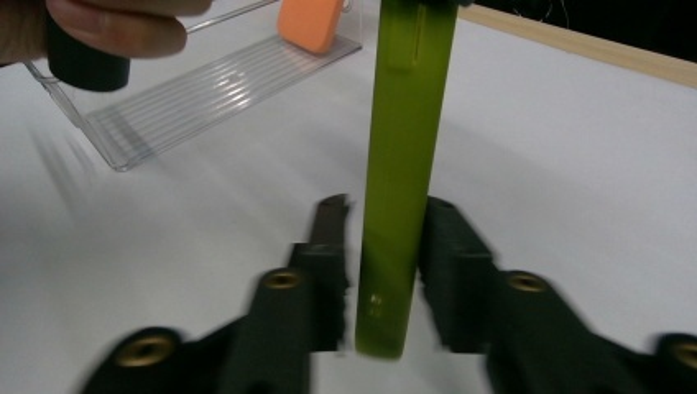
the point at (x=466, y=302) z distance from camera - 7.2 cm
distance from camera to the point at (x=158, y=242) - 21.2 cm
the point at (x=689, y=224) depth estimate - 19.6 cm
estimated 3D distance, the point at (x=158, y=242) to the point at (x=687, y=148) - 34.4 cm
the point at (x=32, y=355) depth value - 17.2 cm
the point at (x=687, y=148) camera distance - 23.6 cm
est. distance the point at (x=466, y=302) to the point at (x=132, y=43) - 15.3 cm
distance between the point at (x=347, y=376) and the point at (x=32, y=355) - 15.3 cm
